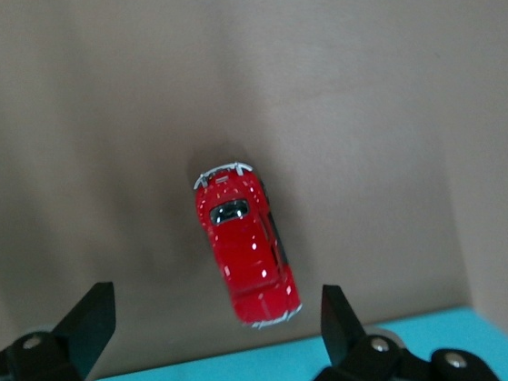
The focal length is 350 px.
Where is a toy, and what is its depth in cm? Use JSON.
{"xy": [234, 209], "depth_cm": 20.7}
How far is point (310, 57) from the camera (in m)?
0.222
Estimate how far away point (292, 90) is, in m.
0.226
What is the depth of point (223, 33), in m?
0.220
